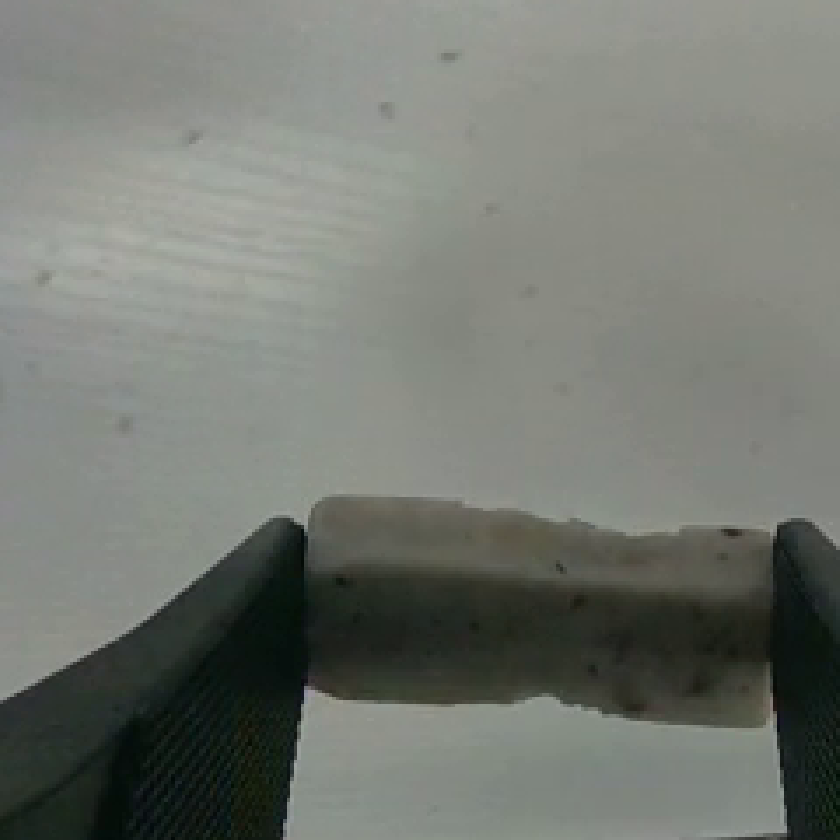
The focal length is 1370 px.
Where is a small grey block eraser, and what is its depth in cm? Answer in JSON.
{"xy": [540, 603], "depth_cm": 14.0}
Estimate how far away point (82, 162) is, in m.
0.236
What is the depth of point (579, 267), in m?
0.287
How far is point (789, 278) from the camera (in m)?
0.313
